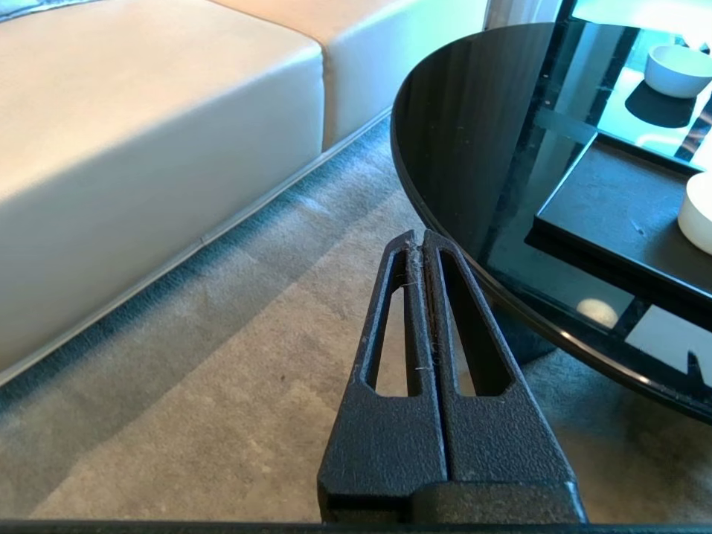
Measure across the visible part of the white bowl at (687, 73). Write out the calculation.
Actual span ≈ 10.4 cm
Endpoints: (647, 63), (711, 80)
Span in pixels = √((711 - 647)² + (80 - 63)²) = 66 px
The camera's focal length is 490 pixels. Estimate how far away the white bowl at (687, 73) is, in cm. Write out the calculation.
Distance = focal length · actual span / span in pixels = 490 · 10.4 / 66 = 77.2 cm
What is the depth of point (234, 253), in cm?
112.8
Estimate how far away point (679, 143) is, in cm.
73.0
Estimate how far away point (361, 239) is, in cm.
117.6
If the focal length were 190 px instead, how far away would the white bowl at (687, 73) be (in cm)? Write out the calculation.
Distance = focal length · actual span / span in pixels = 190 · 10.4 / 66 = 29.9 cm
